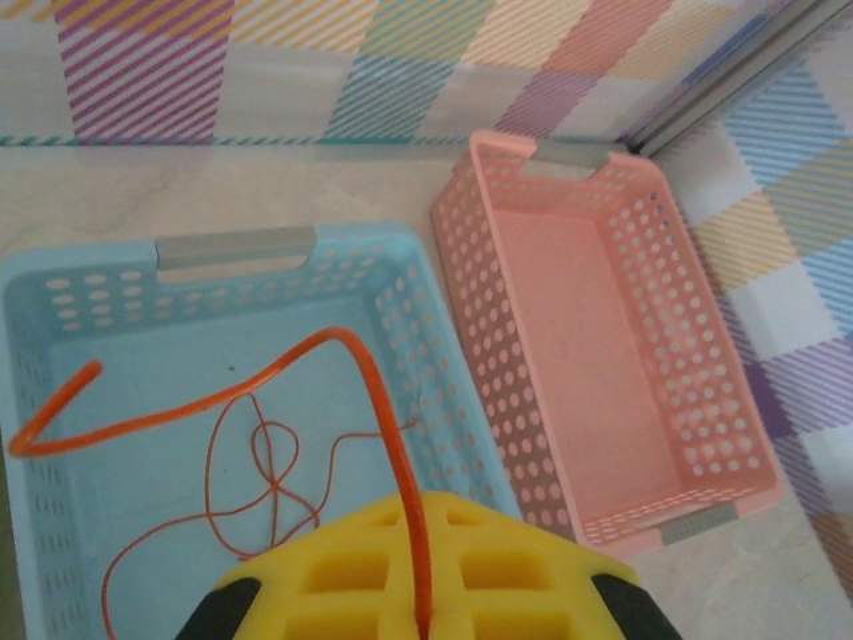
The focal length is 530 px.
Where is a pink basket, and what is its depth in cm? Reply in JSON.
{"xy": [603, 356], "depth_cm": 46.2}
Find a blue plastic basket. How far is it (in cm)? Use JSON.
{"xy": [173, 343], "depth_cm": 30.6}
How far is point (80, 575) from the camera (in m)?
0.247
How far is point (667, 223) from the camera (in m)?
0.460
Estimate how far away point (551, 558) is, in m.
0.066
